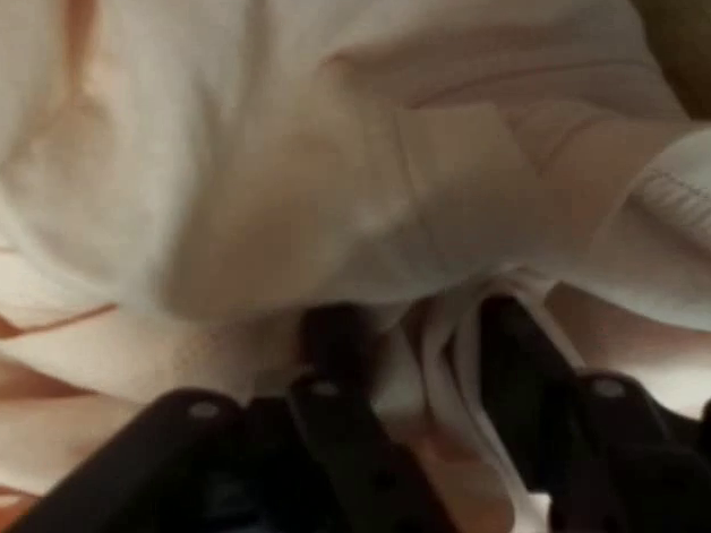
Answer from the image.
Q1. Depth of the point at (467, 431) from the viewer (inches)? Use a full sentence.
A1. The point at (467, 431) appears at a camera distance of 6.2 inches.

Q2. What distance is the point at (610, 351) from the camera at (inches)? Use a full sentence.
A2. The estimated depth of the point at (610, 351) from the camera is 6.7 inches.

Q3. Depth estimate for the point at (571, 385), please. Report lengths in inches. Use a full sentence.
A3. The distance from the camera to the point at (571, 385) is 5.3 inches.

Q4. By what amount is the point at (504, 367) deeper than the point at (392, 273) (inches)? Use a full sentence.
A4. The camera's distance to the point at (504, 367) is greater than its distance to the point at (392, 273) by 0.9 inches.

